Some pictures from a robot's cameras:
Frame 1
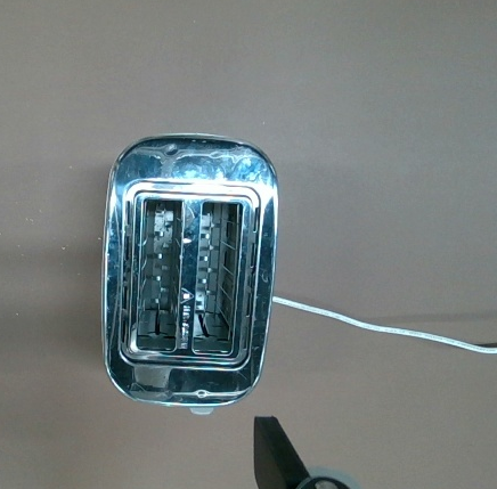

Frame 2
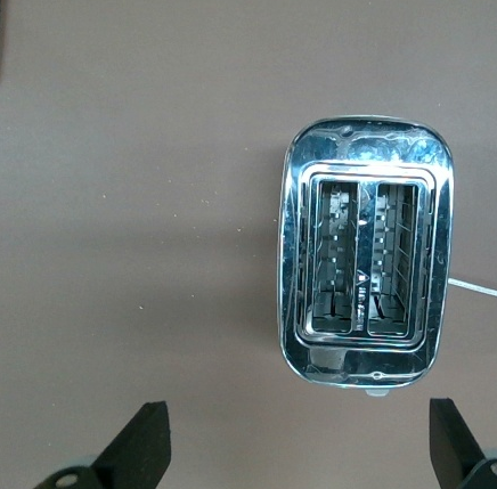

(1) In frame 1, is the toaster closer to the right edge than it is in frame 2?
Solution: No.
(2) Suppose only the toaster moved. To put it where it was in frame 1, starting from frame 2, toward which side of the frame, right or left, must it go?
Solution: Left.
